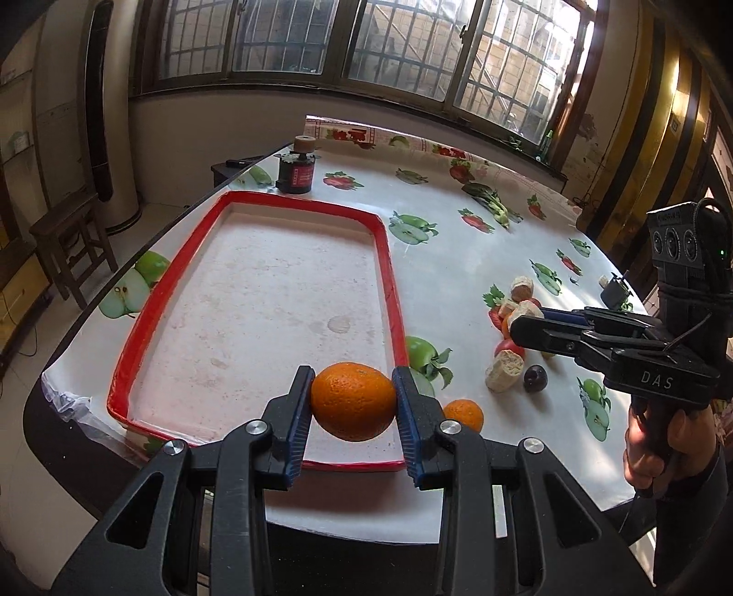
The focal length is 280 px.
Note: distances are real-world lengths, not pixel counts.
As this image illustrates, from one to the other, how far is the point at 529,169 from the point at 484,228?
116.3 centimetres

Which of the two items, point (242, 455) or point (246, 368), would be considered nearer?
point (242, 455)

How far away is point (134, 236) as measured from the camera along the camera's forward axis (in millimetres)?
1389

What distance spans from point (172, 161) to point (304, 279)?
6.071ft

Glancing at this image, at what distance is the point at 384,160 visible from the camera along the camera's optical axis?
0.640 metres

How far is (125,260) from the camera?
123.7 centimetres

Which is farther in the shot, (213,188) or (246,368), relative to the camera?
(213,188)

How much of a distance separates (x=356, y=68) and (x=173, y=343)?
1647 millimetres

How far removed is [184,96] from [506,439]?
1991 millimetres

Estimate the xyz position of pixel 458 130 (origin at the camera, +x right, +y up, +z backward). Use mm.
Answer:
(538, 861, -1168)

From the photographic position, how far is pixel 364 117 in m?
1.213

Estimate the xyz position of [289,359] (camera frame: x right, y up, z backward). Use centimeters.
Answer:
(-5.0, -4.6, -21.6)

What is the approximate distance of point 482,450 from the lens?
0.216 feet

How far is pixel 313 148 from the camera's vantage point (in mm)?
392

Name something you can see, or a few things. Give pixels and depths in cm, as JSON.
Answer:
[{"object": "orange", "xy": [353, 400], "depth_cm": 9.9}, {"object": "dark plum", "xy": [535, 377], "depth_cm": 23.0}, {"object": "dark jar", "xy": [297, 172], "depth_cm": 40.2}, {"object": "red tray", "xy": [384, 259], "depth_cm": 30.8}]

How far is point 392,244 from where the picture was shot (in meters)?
0.372

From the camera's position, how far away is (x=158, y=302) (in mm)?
196

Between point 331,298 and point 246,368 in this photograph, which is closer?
point 246,368
